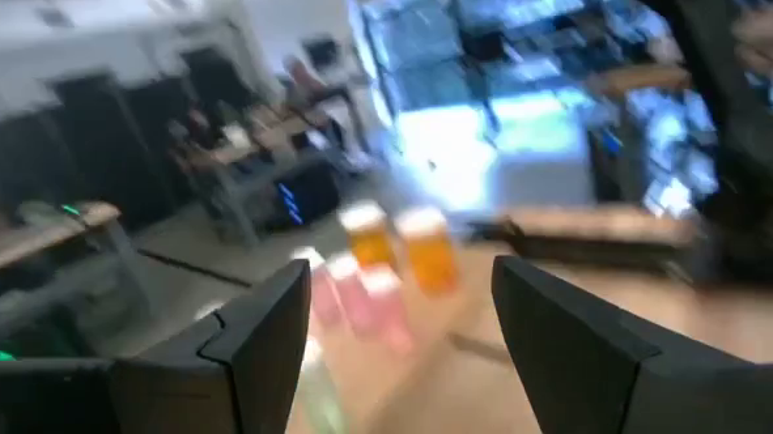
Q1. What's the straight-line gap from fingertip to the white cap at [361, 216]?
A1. 13.5 in.

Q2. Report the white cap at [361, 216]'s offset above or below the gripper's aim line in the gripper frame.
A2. Down by 4.4 in.

